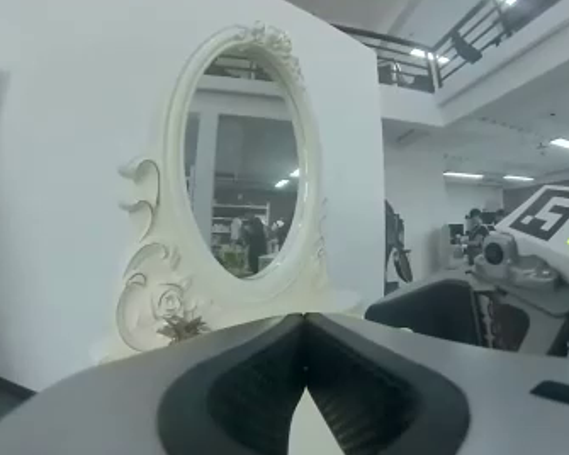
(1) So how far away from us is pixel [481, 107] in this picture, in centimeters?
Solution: In this image, the depth of pixel [481, 107] is roughly 246.3 cm.
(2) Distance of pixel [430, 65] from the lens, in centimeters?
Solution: The distance between the lens and pixel [430, 65] is 306.0 cm.
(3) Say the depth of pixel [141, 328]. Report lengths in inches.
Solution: Seen from the camera, pixel [141, 328] lies at a depth of 14.7 in.
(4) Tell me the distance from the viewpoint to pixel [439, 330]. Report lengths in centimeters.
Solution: The z-distance from the camera to pixel [439, 330] is 20.4 cm.
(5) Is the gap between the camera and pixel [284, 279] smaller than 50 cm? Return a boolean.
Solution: false
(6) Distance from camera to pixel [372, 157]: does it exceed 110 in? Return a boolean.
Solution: false
